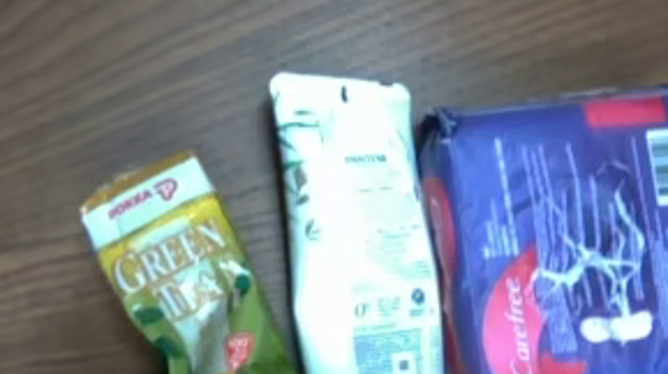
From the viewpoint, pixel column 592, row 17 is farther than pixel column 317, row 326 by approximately 6.0 centimeters.
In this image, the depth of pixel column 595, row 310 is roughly 30.7 centimeters.
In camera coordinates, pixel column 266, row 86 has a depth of 36.1 centimeters.
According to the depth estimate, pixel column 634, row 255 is 31.0 centimeters from the camera.
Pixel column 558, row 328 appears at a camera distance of 30.6 centimeters.
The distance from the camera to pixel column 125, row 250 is 30.5 centimeters.
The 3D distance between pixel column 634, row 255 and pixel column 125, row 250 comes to 20.8 centimeters.
